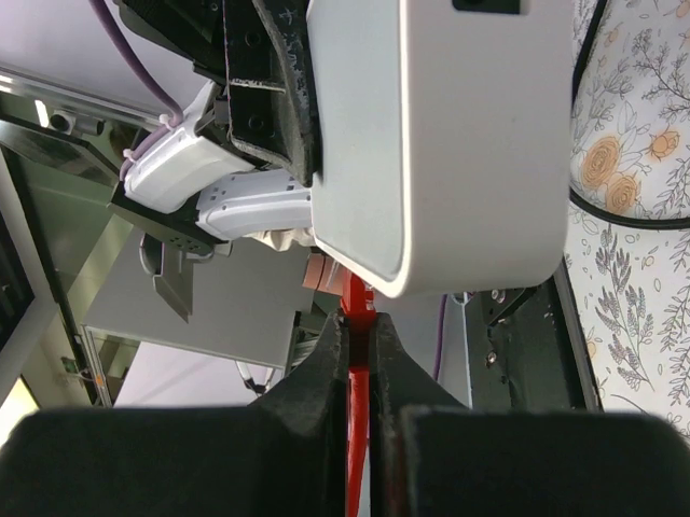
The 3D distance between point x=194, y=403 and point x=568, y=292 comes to 3.200 meters.
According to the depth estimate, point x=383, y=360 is 0.100 meters from the camera.
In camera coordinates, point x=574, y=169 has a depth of 0.358 meters.
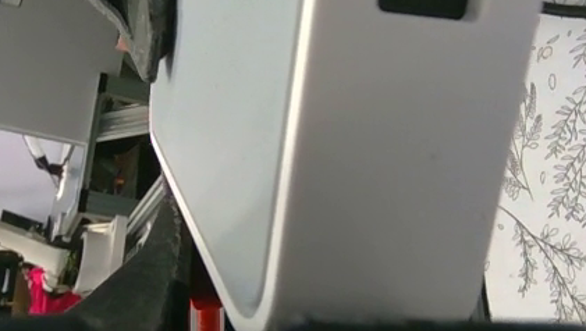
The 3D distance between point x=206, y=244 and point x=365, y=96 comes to 0.039 meters.
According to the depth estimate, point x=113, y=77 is 2.363 meters from the camera.
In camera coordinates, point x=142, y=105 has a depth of 2.451 meters.
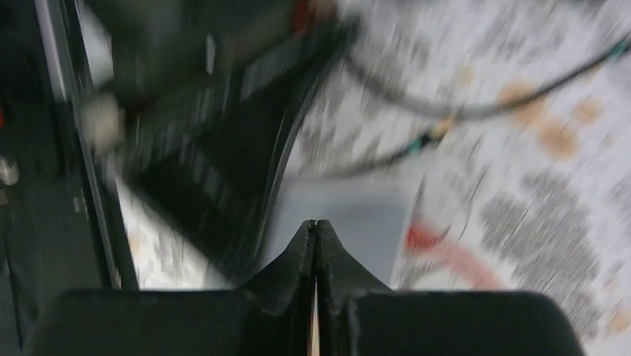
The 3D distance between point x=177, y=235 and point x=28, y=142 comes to 0.238 meters.
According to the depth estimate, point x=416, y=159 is 0.290 meters from the camera.
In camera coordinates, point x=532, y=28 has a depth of 0.323 meters.
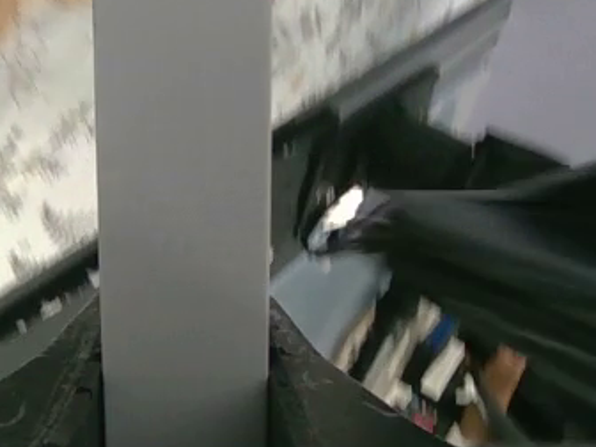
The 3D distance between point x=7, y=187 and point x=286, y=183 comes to 0.235 meters.
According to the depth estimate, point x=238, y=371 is 0.102 meters from the camera.
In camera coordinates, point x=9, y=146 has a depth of 0.225 meters.
